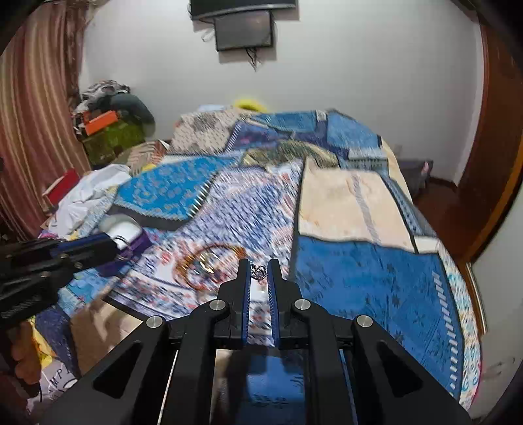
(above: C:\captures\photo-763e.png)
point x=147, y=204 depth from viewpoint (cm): 34.8
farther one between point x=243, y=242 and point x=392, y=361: point x=243, y=242
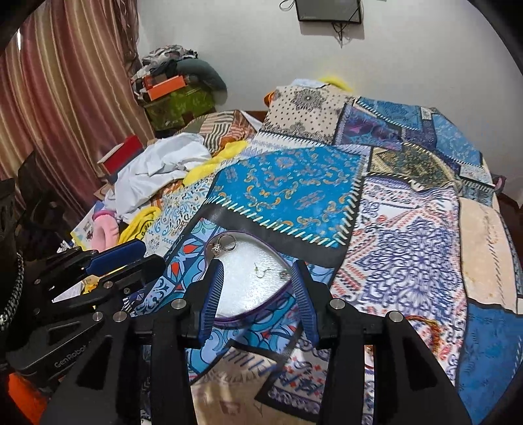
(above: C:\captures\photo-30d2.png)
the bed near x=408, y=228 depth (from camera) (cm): 18.5
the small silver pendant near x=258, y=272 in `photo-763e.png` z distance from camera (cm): 16.5
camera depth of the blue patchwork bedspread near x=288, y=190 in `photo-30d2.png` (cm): 29.9
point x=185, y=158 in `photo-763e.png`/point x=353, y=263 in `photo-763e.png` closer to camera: point x=353, y=263 in `photo-763e.png`
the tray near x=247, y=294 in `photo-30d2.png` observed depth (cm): 18.6
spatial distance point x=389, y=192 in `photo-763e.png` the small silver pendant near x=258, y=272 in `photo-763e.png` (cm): 28.8
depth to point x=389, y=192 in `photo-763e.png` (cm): 30.2
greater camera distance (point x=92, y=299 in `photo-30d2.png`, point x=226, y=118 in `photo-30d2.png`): point x=226, y=118 in `photo-30d2.png`
